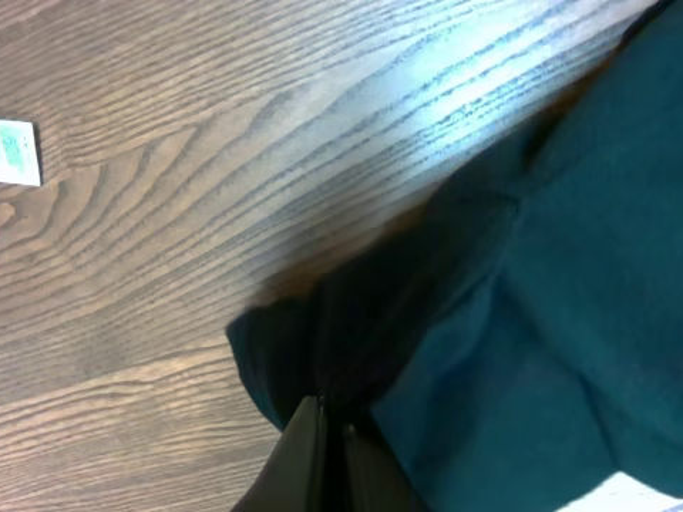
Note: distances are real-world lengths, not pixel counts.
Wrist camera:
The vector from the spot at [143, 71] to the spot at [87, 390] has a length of 202 mm.
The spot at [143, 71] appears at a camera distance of 255 mm.
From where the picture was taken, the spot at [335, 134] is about 249 mm away.
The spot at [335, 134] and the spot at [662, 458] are 237 mm apart.
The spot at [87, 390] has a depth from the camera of 297 mm.
